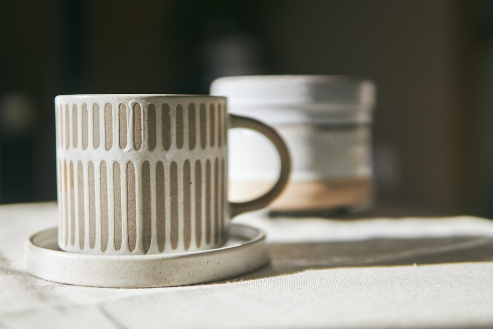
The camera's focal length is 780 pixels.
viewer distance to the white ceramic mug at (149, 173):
38 cm
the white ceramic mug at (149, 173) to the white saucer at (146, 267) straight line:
5 cm
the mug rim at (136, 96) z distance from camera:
38 cm
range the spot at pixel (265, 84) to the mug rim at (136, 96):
21 cm
